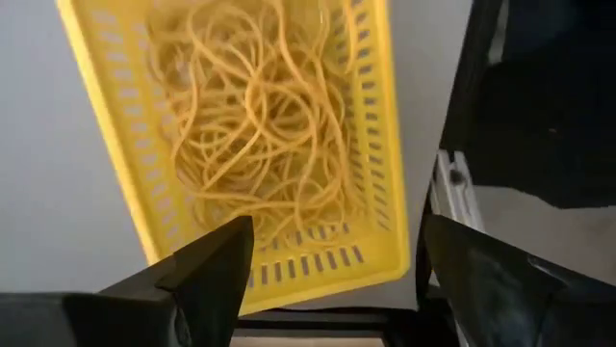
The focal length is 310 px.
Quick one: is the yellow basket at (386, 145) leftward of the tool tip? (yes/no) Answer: no
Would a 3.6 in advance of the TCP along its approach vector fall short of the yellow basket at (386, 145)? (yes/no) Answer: no
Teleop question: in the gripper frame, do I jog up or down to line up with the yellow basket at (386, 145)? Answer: up
